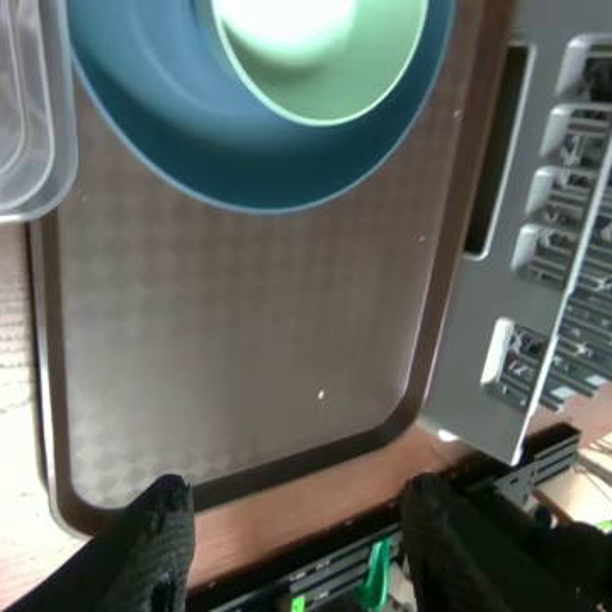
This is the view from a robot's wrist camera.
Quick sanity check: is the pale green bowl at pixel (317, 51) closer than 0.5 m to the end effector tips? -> Yes
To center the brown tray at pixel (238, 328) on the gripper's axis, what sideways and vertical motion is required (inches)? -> 1.3 in left, 3.7 in down
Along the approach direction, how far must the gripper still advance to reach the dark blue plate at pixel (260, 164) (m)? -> 0.227 m
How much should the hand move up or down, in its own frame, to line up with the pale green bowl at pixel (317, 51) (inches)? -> 2.5 in up
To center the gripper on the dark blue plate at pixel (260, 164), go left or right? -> Left
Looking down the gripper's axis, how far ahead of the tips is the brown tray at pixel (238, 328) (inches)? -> 9.3 in
